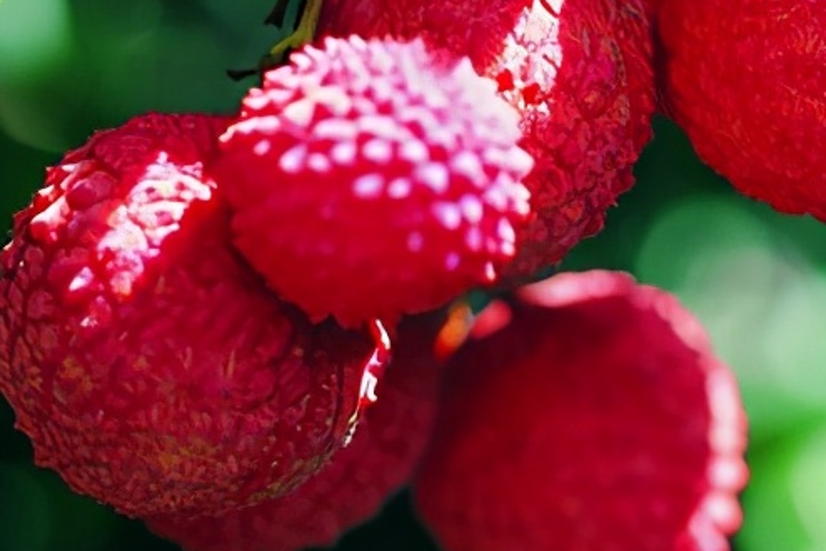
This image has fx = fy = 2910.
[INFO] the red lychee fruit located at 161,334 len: 4 cm
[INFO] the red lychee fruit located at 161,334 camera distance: 26 cm
